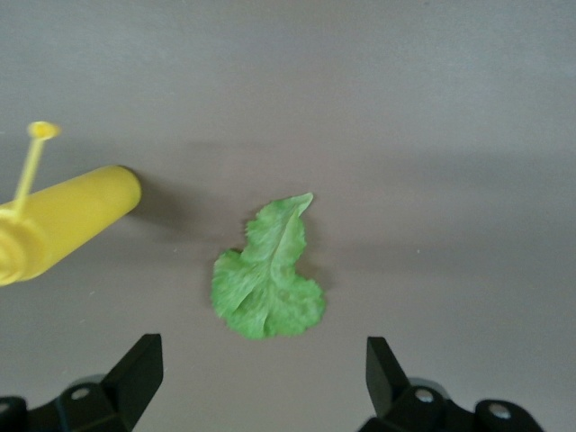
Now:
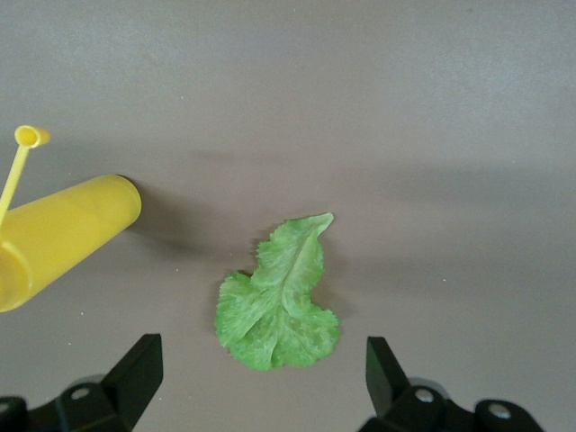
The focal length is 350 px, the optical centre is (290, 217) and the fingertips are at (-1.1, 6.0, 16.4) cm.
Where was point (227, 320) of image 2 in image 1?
[221, 293]
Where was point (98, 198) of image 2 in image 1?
[103, 185]
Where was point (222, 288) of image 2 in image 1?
[216, 265]
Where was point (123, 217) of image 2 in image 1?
[125, 202]
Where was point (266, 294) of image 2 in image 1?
[256, 269]
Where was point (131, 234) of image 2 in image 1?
[132, 218]
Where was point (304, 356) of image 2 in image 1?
[294, 325]
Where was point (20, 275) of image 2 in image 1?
[38, 249]
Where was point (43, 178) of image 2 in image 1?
[51, 170]
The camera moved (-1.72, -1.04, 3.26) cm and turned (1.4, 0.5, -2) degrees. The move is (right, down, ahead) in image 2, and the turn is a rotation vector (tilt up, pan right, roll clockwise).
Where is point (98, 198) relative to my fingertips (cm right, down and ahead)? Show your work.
Same point in image 1: (103, 185)
Lens distortion: small
Without the rotation = (103, 185) rotated by (-1.4, -0.5, 2) degrees = (101, 187)
Parallax in y = 187 - 198 = -11 px
Pixels from centre = 187 - 217 = -30 px
Depth = (focal length * move down - pixels from centre * move ahead) / parallax = (350 * (-1.04) - (-30) * 3.26) / (-11) = (-364 - (-97.8)) / (-11) = -266.2 / (-11) = 24.2 cm
Right of the camera = (x - centre x) * depth / focal length = (98 - 290) * 24.2 / 350 = -13.3 cm
Down from the camera = (y - centre y) * depth / focal length = (198 - 217) * 24.2 / 350 = -1.3 cm
From the fingertips = (right, down, depth) - fingertips = (-13.3, -1.3, 24.2) - (-1.1, 6.0, 16.4) = (-12.2, -7.3, 7.8) cm
Would the fingertips close on that exact spot? no
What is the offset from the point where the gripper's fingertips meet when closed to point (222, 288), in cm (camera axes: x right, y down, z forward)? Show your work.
Same point in image 1: (216, 265)
Lens distortion: small
Without the rotation = (216, 265) rotated by (-1.4, -0.5, 2) degrees = (211, 271)
Parallax in y = 271 - 288 = -17 px
Pixels from centre = 271 - 217 = 54 px
Depth = (focal length * move down - pixels from centre * move ahead) / parallax = (350 * (-1.04) - 54 * 3.26) / (-17) = (-364 - 176.04) / (-17) = -540.04 / (-17) = 31.8 cm
Right of the camera = (x - centre x) * depth / focal length = (222 - 290) * 31.8 / 350 = -6.2 cm
Down from the camera = (y - centre y) * depth / focal length = (288 - 217) * 31.8 / 350 = 6.5 cm
From the fingertips = (right, down, depth) - fingertips = (-6.2, 6.5, 31.8) - (-1.1, 6.0, 16.4) = (-5.1, 0.5, 15.4) cm
Would the fingertips close on that exact spot? no
